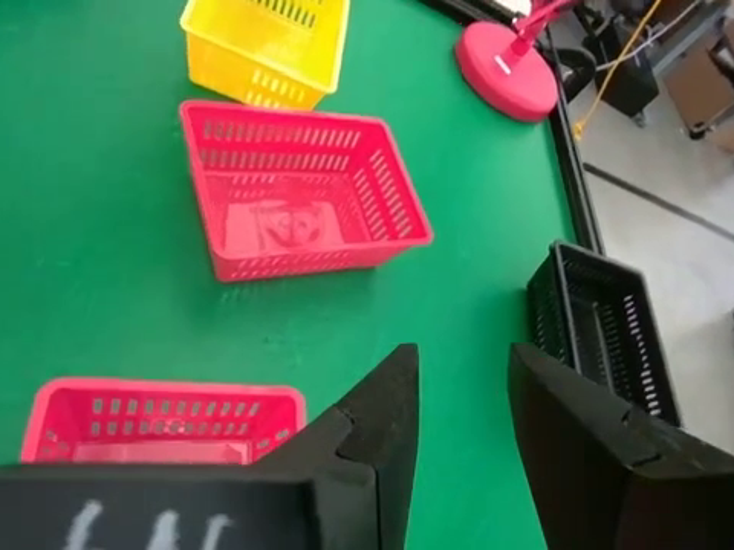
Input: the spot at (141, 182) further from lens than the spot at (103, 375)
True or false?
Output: true
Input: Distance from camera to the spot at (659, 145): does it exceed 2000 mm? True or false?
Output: true
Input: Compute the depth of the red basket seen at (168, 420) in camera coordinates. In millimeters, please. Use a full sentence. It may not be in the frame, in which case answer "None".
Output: From the lens, the red basket seen at (168, 420) is about 252 mm away.
